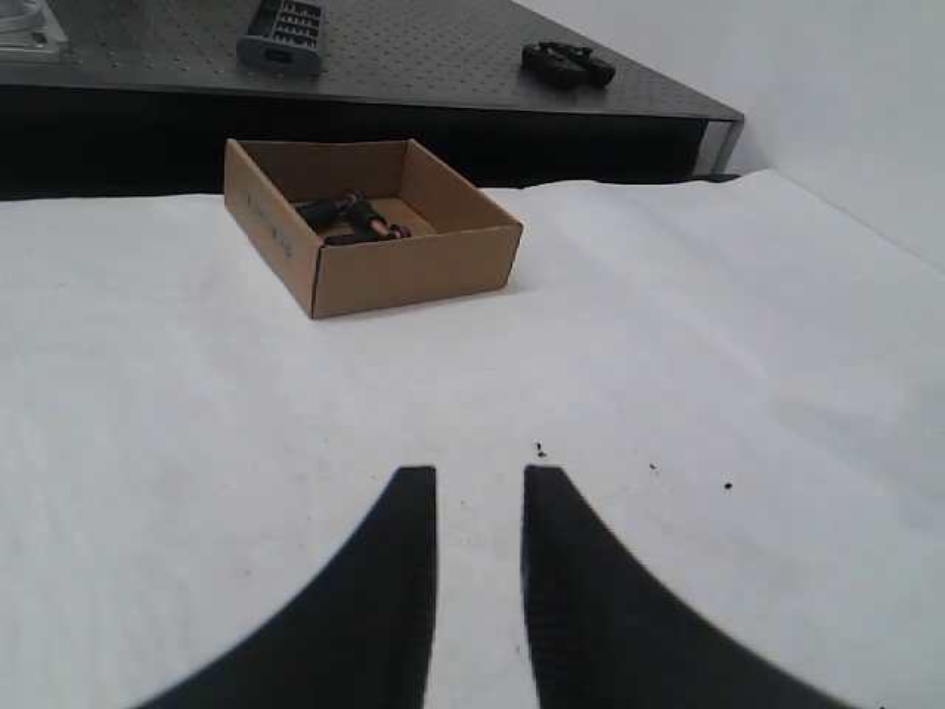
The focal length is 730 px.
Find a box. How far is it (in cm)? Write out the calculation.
Pixel: (461, 250)
Opposite edges: (242, 228), (521, 228)
Size in the image = 521 - 242 = 279 px
Actual size ≈ 18.4 cm
Depth = focal length · actual size / size in the image = 730 · 18.4 / 279 = 48.1 cm
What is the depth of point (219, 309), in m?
0.413
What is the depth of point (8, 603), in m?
0.247
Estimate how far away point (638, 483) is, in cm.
36.8
